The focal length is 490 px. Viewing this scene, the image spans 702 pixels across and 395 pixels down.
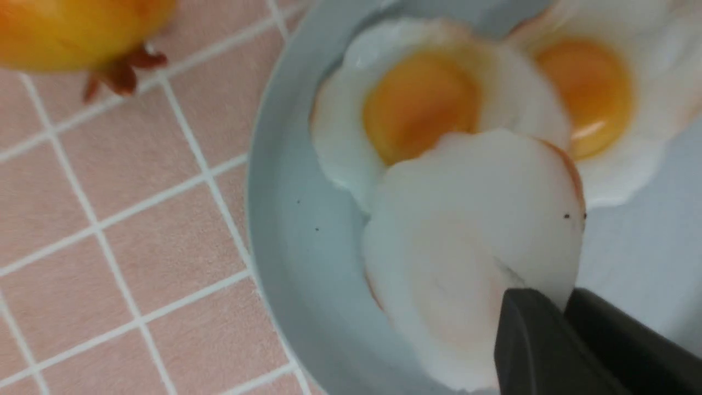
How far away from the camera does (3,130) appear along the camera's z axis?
20.8cm

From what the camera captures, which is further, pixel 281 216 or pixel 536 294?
pixel 281 216

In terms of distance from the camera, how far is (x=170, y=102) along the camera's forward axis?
0.210 metres

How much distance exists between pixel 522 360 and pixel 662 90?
13.2 cm

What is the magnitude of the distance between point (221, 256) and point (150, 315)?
0.038 m

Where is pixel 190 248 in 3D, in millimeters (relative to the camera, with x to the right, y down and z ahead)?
(-69, 19, 208)

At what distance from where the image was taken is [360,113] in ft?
0.597

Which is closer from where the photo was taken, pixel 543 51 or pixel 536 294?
pixel 536 294

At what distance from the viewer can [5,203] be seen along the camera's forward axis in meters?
0.208

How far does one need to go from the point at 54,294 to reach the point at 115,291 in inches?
1.00

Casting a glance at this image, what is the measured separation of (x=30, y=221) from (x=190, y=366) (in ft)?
0.296

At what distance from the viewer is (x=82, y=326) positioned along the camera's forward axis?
20.7 cm

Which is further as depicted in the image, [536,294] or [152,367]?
[152,367]

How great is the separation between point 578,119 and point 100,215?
0.191m

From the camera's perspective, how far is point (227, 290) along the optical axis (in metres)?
0.206

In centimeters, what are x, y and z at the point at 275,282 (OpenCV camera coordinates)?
(-3.2, 3.1, 19.7)

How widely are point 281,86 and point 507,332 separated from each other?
0.434ft

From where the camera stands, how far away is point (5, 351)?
0.677ft

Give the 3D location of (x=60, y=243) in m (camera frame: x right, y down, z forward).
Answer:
(-0.123, 0.017, 0.208)

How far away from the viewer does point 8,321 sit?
20.7cm

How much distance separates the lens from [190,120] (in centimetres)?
21.0
